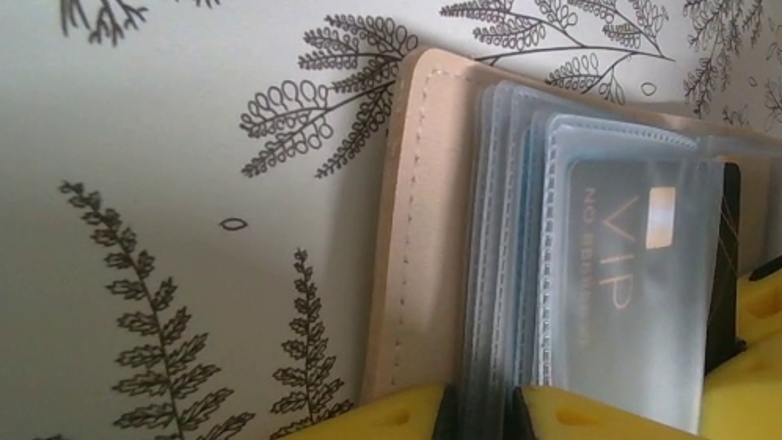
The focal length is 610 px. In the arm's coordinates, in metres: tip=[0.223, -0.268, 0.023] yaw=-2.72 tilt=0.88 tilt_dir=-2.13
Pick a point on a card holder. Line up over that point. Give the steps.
Card holder: at (393, 236)
Spot straight below the gripper: (485, 412)
Gap right in the image ~ -0.012 m
Gap up in the image ~ 0.027 m
Image right, in the arm's axes = (cos(yaw), sin(yaw)) = (cos(-2.72), sin(-2.72)) = (-0.912, -0.409)
Image up, in the arm's axes = (-sin(yaw), cos(yaw)) = (0.409, -0.912)
Move = gap right * image right + gap up * image up = -0.012 * (-0.912, -0.409) + 0.027 * (0.409, -0.912) = (0.022, -0.020) m
New position = tip + move = (0.223, -0.268) + (0.022, -0.020) = (0.245, -0.288) m
Distance to move = sqrt(0.022**2 + (-0.020)**2) = 0.030 m
Already lined up (within 0.02 m)? 0.030 >= 0.02, so no
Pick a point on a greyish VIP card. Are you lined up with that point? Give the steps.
Greyish VIP card: at (633, 283)
Spot straight below the gripper: (485, 412)
Gap right in the image ~ 0.027 m
Gap up in the image ~ 0.018 m
Image right, in the arm's axes = (cos(yaw), sin(yaw)) = (cos(-2.72), sin(-2.72)) = (-0.912, -0.409)
Image up, in the arm's axes = (-sin(yaw), cos(yaw)) = (0.409, -0.912)
Move = gap right * image right + gap up * image up = 0.027 * (-0.912, -0.409) + 0.018 * (0.409, -0.912) = (-0.017, -0.027) m
New position = tip + move = (0.223, -0.268) + (-0.017, -0.027) = (0.206, -0.295) m
Distance to move = sqrt((-0.017)**2 + (-0.027)**2) = 0.032 m
Lined up (within 0.02 m)? 0.032 >= 0.02, so no
